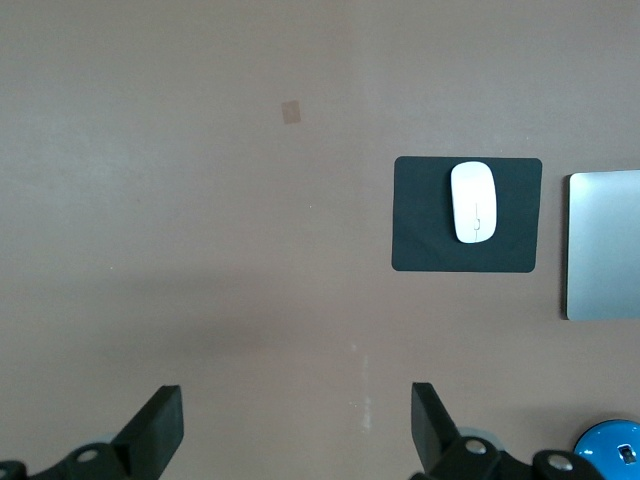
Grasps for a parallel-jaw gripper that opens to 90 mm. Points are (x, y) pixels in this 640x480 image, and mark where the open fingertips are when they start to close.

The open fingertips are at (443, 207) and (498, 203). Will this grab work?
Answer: Yes

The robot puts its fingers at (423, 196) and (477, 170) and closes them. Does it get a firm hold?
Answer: No

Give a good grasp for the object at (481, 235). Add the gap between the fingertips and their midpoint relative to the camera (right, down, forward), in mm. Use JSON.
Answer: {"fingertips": [[443, 205], [498, 200]], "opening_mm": 79, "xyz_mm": [208, -58, 545]}

